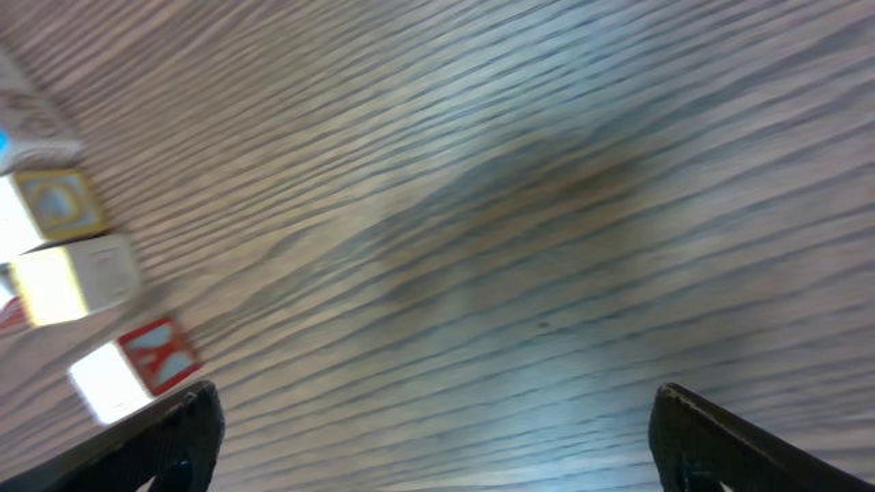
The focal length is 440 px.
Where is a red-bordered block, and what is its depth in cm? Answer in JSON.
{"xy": [156, 347], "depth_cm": 19.2}
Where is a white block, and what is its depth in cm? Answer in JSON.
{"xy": [77, 279], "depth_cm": 17.7}
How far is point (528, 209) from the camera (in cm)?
15.6
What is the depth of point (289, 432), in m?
0.20
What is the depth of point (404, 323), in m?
0.18
